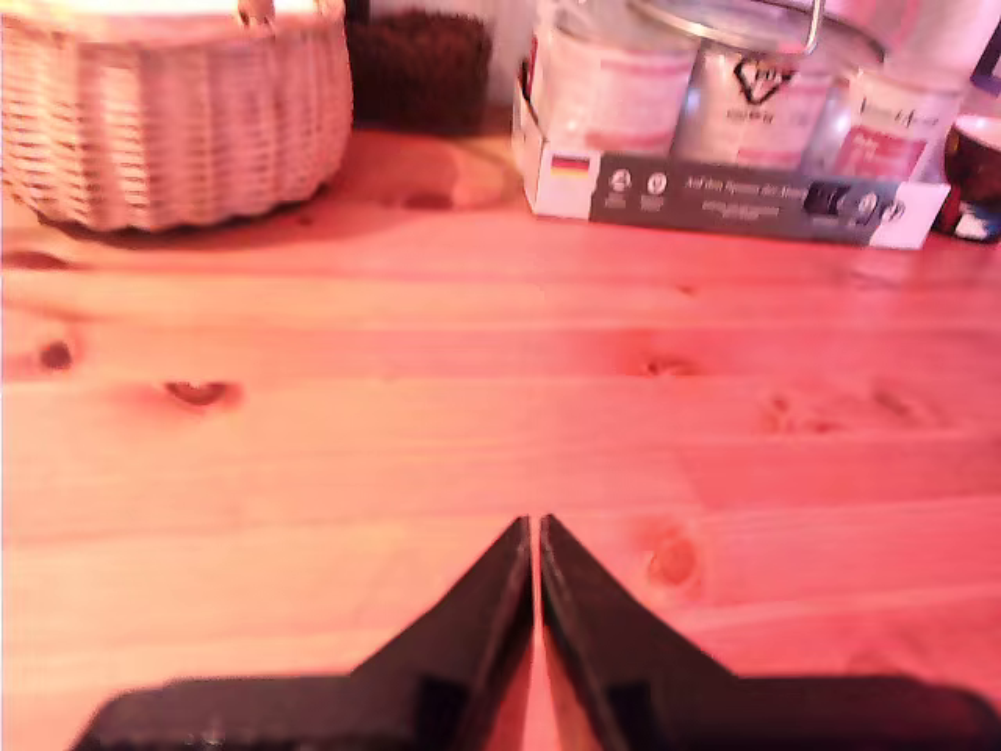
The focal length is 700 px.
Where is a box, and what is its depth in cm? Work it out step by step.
Pixel: (571, 183)
Opposite edges: (514, 138), (917, 247)
Apparent size = √((917 − 514)² + (247 − 138)²) = 417 px
Actual size ≈ 32.3 cm
Distance = focal length × actual size ÷ apparent size = 700 × 32.3 ÷ 417 = 54.2 cm
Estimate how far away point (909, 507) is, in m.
0.33
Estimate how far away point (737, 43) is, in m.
0.47
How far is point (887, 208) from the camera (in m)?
0.52
